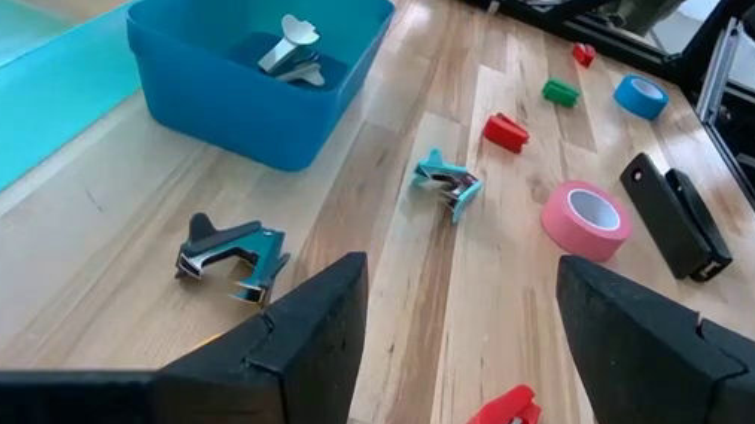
Query: If I wanted my jaws lined up with the small metal-jawed staple remover seen at (247, 241), how far would I slide sideways?
Result: Left: 9.9 cm.
Query: Would a 6 cm advance of the TCP along its approach vector fall short of the small metal-jawed staple remover seen at (247, 241)? True or false?
Result: True.
